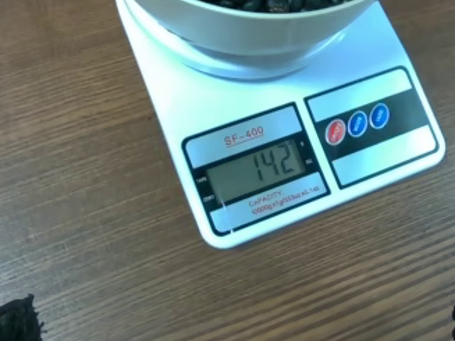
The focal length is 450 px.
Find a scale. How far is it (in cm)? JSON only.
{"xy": [301, 130], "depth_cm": 25.3}
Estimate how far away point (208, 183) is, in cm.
23.9
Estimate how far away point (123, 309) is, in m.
0.235
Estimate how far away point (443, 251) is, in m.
0.264
